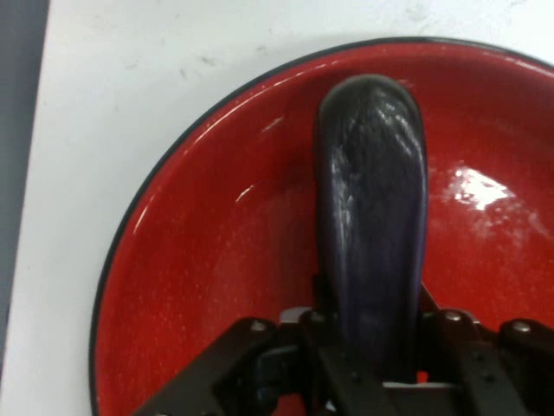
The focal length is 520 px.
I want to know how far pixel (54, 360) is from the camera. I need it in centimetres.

roughly 24.3 centimetres

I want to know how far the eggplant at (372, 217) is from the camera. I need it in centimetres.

roughly 15.6 centimetres

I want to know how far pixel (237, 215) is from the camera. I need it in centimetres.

roughly 23.9 centimetres

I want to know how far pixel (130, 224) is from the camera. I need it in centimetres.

roughly 21.5 centimetres

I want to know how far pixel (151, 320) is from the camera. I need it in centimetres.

roughly 23.0 centimetres

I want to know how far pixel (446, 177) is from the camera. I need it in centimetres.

roughly 23.4 centimetres

